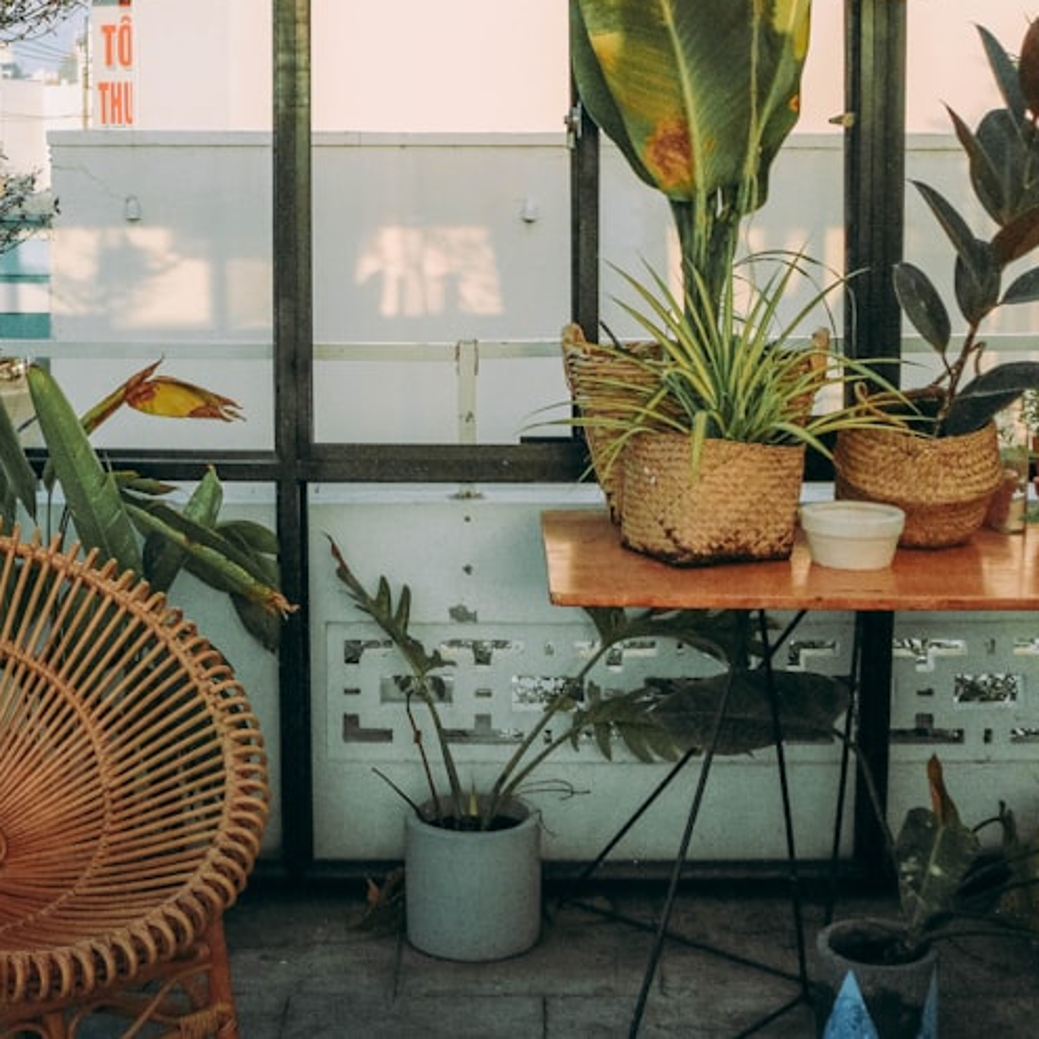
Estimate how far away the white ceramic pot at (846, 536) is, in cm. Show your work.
Opposite edges: (800, 524), (904, 524)
Real span ≈ 16.1 cm
Span in pixels = 904 - 800 = 104 px
Focal length ≈ 1870 px
Depth = focal length · real span / span in pixels = 1870 · 16.1 / 104 = 289.5 cm
